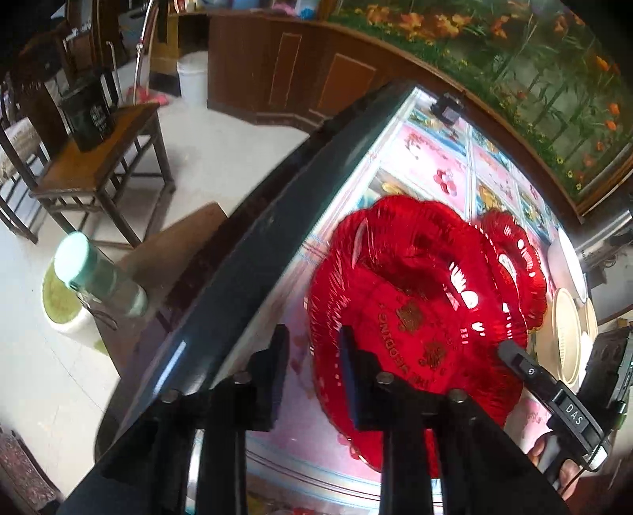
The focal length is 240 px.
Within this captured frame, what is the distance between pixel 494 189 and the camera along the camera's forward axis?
317 mm

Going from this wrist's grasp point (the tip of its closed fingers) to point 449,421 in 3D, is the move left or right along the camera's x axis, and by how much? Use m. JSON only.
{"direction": "right", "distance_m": 0.044}

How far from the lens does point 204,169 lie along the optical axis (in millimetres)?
1062

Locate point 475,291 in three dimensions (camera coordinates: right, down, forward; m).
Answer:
(0.149, 0.021, 0.188)

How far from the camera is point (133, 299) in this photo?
312 mm

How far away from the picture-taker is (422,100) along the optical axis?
396 mm

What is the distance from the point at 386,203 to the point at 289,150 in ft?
4.06

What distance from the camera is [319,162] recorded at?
0.724 ft

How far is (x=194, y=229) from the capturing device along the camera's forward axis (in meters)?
0.44

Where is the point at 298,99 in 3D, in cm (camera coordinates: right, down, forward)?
(-8.6, -97.7, 116.4)

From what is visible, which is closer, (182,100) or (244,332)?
(244,332)

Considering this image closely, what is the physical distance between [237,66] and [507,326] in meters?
1.52

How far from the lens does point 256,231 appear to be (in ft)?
0.57

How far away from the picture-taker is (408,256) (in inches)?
7.61

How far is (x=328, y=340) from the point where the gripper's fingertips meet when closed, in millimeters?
17

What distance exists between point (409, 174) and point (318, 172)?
4.56 inches

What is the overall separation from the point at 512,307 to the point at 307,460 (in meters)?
0.21

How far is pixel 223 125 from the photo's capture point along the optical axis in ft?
4.00

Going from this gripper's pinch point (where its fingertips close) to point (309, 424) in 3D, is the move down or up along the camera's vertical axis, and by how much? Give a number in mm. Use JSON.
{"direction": "down", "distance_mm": 62}

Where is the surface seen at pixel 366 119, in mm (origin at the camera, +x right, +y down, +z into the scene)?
(72, -203, 283)

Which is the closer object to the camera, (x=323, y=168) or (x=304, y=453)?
(x=304, y=453)

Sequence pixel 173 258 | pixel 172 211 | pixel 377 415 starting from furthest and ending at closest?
1. pixel 172 211
2. pixel 173 258
3. pixel 377 415

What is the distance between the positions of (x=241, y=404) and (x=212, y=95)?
1698 millimetres

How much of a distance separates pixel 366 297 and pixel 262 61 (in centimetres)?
133.3

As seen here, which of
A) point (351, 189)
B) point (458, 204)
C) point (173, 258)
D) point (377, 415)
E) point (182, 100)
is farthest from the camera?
point (182, 100)

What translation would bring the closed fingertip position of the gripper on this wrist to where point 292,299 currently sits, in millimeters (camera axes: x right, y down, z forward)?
(-14, -14, 32)

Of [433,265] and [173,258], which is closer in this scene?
[433,265]
